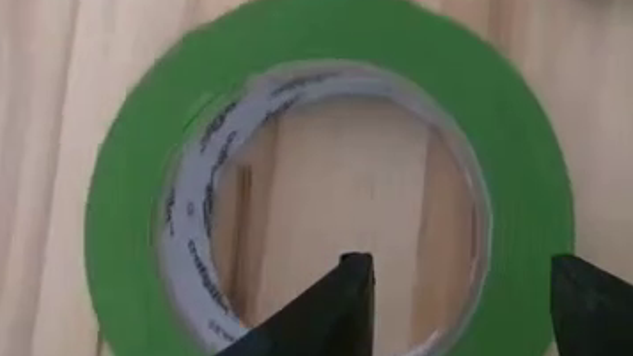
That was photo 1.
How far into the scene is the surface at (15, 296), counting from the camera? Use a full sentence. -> The camera is separated from the surface at (15, 296) by 19.2 cm.
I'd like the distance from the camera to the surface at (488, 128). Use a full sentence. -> The distance between the lens and the surface at (488, 128) is 12.9 cm.
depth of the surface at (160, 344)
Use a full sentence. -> From the look of it, the surface at (160, 344) is 15.0 cm from the camera.
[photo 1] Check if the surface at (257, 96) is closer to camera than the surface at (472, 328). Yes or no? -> No
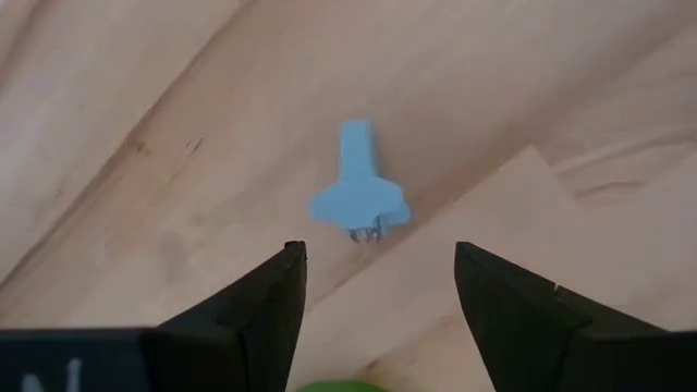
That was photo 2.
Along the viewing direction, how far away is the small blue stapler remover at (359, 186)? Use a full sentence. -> The small blue stapler remover at (359, 186) lies at roughly 12.9 cm from the camera.
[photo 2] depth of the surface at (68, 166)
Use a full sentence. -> In camera coordinates, the surface at (68, 166) has a depth of 20.2 cm.
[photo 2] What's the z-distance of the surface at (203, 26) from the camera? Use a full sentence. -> From the look of it, the surface at (203, 26) is 17.1 cm from the camera.
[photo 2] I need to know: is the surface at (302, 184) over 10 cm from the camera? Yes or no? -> Yes
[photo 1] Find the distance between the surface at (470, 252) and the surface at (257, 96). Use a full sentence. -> The segment joining the surface at (470, 252) and the surface at (257, 96) has a length of 6.9 cm.
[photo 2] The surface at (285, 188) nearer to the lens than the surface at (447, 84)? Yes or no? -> No
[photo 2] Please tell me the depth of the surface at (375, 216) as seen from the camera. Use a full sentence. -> From where the picture was taken, the surface at (375, 216) is about 13.1 cm away.
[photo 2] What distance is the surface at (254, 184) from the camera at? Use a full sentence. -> Looking through the camera, the surface at (254, 184) is about 18.6 cm away.
